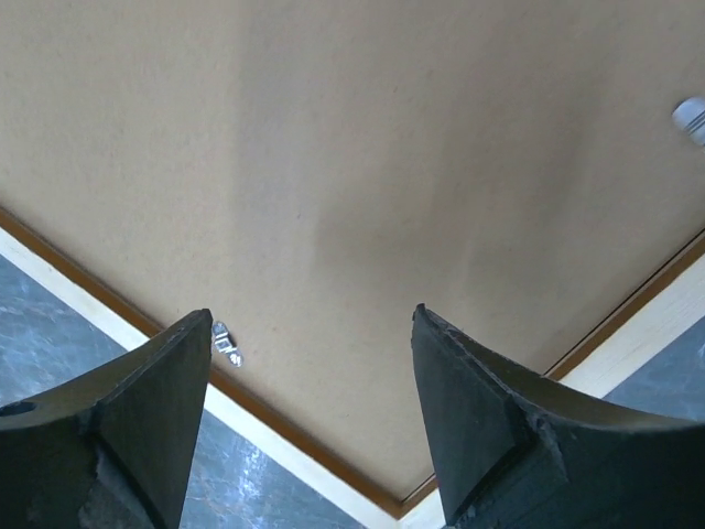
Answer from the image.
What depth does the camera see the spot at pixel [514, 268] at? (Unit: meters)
Around 0.183 meters.
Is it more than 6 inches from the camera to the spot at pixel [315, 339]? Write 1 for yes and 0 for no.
1
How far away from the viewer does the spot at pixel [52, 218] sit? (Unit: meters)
It's 0.227 meters away.
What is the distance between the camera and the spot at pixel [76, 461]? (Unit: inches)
About 2.4 inches from the camera.
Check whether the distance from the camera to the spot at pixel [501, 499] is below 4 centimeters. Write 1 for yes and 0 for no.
0
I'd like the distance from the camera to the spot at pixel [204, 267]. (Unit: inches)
8.5 inches, roughly.
